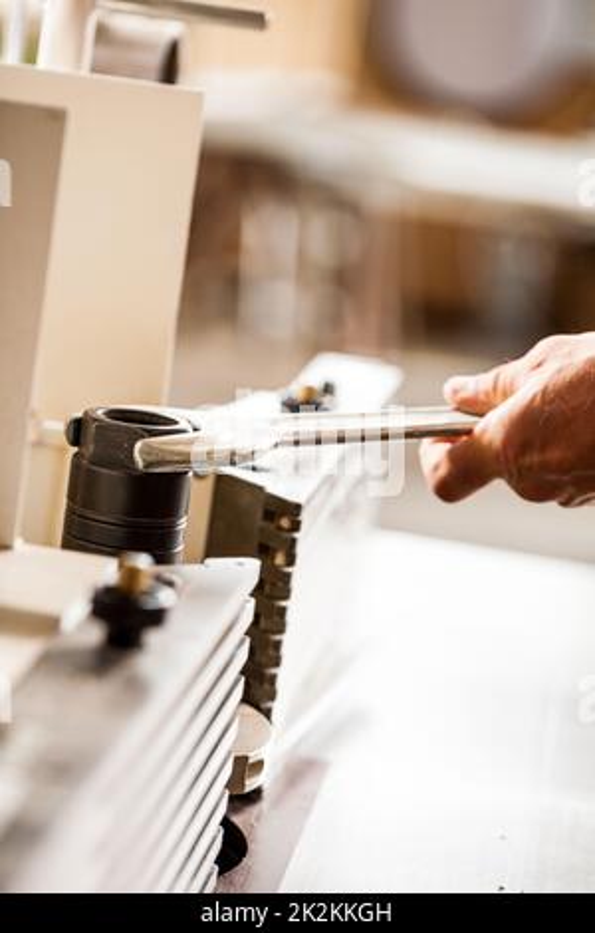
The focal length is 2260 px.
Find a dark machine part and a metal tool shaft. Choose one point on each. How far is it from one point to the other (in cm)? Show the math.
Dark machine part: pixel (123, 487), depth ≈ 151.2 cm
Metal tool shaft: pixel (294, 437), depth ≈ 159.9 cm
Difference across the image ≈ 11.9 cm
Depth difference = 159.9 − 151.2 = 8.7 cm
Straight-line distance = √(difference across the image² + depth difference²) = √(11.9² + 8.7²) = 14.7 cm
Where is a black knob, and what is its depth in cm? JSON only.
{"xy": [133, 602], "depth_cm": 127.2}
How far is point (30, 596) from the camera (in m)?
1.337
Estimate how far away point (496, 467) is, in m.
1.724
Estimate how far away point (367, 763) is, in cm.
184.1
